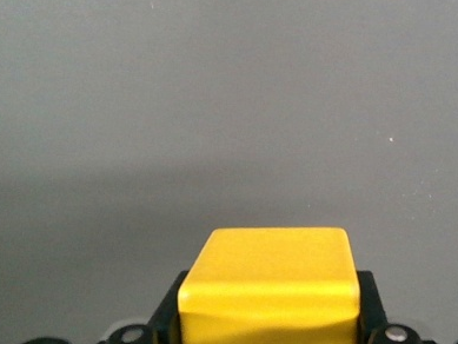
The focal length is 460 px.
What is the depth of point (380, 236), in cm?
55.6
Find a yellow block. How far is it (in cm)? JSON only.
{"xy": [267, 297], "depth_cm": 12.0}
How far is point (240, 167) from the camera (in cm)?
53.5
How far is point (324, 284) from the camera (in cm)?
12.2
